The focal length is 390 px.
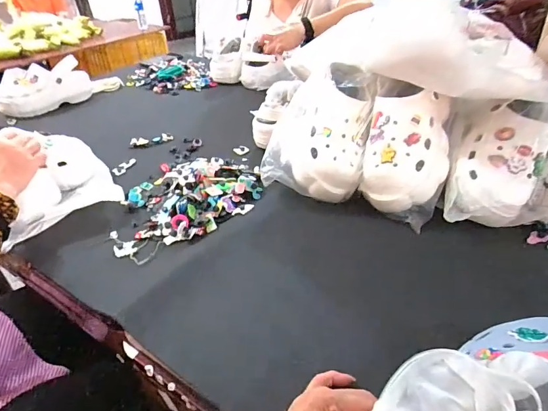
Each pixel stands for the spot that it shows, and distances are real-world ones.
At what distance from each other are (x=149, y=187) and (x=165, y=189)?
3.9 cm

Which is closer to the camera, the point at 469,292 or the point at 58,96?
the point at 469,292

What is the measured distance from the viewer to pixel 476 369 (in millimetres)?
272

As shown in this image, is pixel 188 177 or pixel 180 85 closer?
pixel 188 177

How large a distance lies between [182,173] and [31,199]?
0.259m

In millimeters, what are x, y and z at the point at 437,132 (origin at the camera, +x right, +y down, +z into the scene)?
(264, -118, 628)

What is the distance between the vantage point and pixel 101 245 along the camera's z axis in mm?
602

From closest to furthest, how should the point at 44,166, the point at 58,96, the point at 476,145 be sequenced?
the point at 476,145, the point at 44,166, the point at 58,96

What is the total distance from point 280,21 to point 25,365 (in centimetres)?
136.9

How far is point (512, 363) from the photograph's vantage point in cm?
27.8

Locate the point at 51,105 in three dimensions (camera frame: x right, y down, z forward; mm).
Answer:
(-652, -293, 1138)

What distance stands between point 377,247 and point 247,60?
80.8 cm

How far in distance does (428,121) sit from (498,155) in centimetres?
11.6

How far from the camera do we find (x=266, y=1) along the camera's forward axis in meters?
1.570

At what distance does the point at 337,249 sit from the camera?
0.680 m

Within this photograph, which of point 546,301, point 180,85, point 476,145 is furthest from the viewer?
point 180,85

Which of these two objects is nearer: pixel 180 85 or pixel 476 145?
pixel 476 145

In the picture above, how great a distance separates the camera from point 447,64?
559 mm

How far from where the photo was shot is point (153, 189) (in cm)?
73.0

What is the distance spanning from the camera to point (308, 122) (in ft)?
2.188

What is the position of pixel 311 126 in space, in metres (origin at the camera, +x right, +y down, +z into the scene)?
(0.063, -0.135, 0.661)

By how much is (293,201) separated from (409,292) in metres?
0.247

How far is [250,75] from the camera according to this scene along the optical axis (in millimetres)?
1193
